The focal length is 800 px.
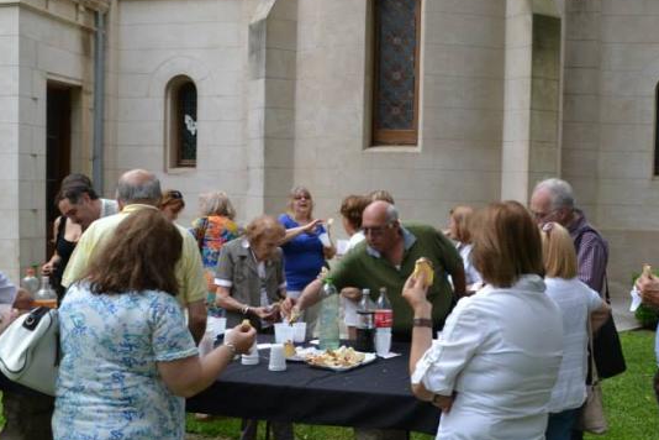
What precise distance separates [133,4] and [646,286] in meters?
13.3

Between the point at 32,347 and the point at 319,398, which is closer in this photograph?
the point at 32,347

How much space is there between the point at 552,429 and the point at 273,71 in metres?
8.89

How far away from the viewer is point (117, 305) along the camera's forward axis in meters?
3.03

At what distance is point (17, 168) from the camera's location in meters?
12.6

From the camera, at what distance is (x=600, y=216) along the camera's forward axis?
565 inches

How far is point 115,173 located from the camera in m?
15.1

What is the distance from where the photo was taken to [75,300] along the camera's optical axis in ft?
10.4

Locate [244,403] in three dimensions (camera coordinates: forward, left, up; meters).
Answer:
(4.21, 0.44, -0.96)

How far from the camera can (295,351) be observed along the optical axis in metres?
4.86

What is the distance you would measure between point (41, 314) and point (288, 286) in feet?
13.5

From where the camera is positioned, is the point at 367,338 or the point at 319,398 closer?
the point at 319,398

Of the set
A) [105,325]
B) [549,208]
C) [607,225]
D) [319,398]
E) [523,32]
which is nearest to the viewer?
[105,325]

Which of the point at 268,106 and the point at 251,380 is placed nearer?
the point at 251,380

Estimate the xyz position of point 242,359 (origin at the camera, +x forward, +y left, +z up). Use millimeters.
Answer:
(4708, 510, -817)

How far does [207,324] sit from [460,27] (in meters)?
7.67

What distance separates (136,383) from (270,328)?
116 inches

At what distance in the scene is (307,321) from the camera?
24.3ft

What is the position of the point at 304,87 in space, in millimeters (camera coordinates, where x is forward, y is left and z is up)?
(12162, 379, 2011)

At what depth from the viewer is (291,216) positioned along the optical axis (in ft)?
27.3

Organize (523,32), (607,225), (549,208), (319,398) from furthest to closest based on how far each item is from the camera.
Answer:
(607,225)
(523,32)
(549,208)
(319,398)

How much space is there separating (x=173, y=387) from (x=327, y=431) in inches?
154

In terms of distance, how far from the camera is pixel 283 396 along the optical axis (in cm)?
415
